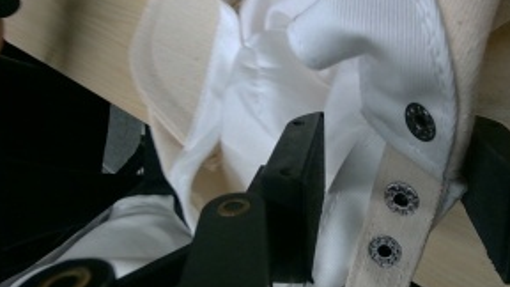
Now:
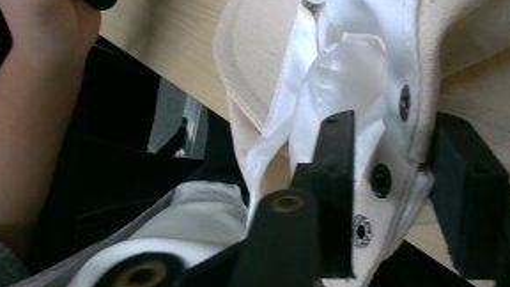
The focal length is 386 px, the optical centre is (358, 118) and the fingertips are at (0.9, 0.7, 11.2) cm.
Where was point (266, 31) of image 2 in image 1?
[188, 34]
